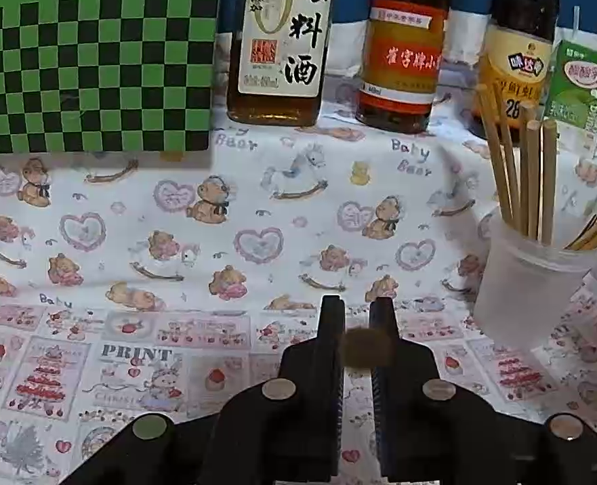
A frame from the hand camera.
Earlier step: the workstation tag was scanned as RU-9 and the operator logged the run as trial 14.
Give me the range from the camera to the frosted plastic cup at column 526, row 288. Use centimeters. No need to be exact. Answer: about 28 centimetres
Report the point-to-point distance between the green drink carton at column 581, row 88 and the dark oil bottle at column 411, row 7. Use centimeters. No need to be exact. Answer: about 20 centimetres
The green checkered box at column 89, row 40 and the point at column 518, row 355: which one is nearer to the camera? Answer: the green checkered box at column 89, row 40
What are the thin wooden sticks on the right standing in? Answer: The wooden sticks are standing in a translucent plastic cup.
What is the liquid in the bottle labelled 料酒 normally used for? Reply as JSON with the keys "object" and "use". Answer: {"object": "bottle labelled 料酒", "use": "seasoning food while cooking"}
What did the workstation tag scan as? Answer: The workstation tag scanned as RU-9.
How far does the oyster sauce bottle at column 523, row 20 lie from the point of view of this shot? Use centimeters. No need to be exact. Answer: about 27 centimetres
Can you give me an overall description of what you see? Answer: I see my black gripper reaching over a surface covered in cloth with printed pictures, with teddy bears and rocking horses on the part behind. Several bottles, a green and black checkered object and a green carton stand along the back. A cup of wooden sticks is on the right.
